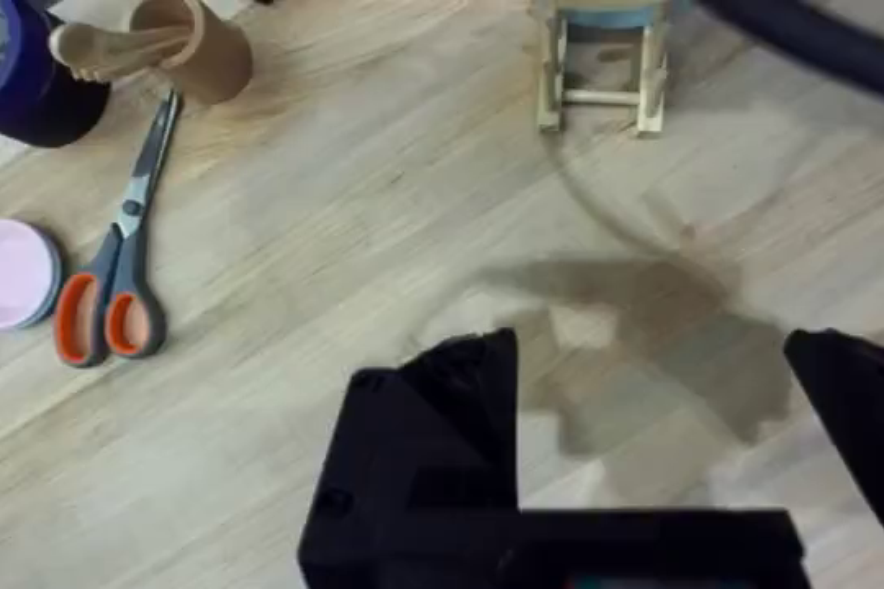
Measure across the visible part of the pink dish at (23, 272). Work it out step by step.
Physical span: about 7.2 cm
Edge pixels: (31, 224), (31, 324)
Span in pixels = 324 - 224 = 100 px
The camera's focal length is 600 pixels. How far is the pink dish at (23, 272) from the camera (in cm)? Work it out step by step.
Depth = focal length * physical span / span in pixels = 600 * 7.2 / 100 = 43.2 cm
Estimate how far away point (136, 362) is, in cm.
43.3
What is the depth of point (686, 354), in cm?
39.8
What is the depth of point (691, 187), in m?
0.405
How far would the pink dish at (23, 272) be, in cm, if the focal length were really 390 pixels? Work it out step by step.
Depth = focal length * physical span / span in pixels = 390 * 7.2 / 100 = 28.1 cm
